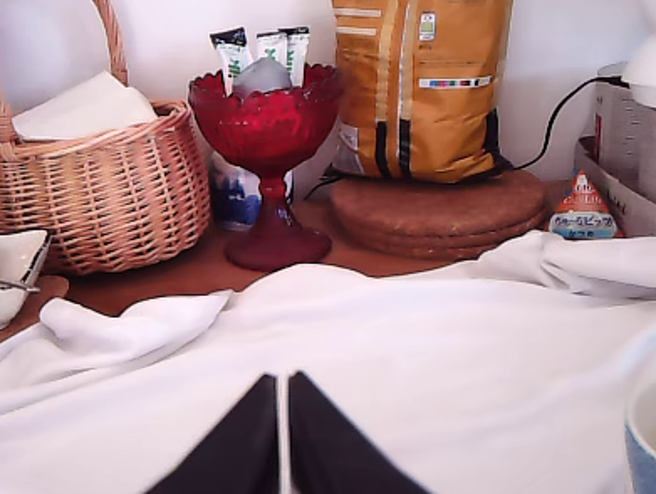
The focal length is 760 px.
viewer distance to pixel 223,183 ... 63.5 cm.
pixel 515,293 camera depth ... 53.1 cm.
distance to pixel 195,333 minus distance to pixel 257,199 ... -12.7 cm.
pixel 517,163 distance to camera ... 72.0 cm.
